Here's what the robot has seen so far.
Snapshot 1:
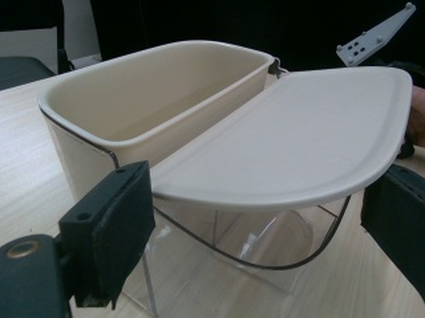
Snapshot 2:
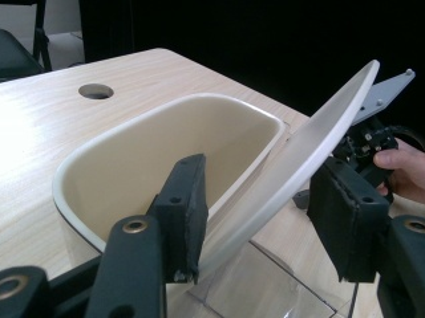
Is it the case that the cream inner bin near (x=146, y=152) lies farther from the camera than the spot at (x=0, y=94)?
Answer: No
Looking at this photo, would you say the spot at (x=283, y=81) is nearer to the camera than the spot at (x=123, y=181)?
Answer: No
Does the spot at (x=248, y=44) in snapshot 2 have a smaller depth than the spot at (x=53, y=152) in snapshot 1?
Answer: No
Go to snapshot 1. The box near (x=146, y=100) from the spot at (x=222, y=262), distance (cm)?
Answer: 13.8
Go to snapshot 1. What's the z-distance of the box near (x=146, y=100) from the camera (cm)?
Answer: 20.9
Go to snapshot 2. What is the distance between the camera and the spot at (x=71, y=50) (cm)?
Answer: 161.6
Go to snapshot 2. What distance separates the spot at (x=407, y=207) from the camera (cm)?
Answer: 38.4
